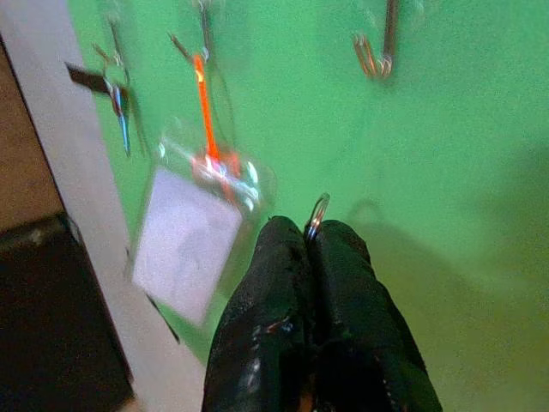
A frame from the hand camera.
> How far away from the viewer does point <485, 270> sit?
Roughly 0.100 m
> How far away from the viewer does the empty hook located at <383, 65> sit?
Roughly 0.102 m
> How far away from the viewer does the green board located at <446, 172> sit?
Roughly 0.099 m
